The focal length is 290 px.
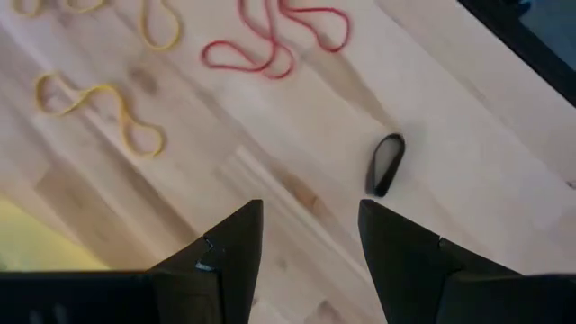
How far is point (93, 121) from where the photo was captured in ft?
0.92

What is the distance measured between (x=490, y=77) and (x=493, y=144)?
5.9cm

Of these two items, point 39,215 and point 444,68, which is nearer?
point 444,68

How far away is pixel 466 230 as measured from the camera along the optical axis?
0.845ft

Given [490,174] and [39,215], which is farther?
[39,215]

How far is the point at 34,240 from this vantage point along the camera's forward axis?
0.919ft

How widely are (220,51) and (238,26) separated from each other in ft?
0.09

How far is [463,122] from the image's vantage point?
10.17 inches

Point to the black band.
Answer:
(387, 164)

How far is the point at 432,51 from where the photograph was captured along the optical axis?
0.26 meters

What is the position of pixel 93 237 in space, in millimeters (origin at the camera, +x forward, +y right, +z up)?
(277, -189, -70)

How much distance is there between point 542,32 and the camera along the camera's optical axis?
0.837ft

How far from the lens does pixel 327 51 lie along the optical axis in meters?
0.27

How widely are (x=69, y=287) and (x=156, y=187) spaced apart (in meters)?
0.26

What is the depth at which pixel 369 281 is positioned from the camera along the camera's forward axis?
0.861 ft

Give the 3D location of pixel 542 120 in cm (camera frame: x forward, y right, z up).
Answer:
(25.4, 22.2, 3.9)

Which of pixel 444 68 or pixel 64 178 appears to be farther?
pixel 64 178

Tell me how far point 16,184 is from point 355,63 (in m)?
0.35
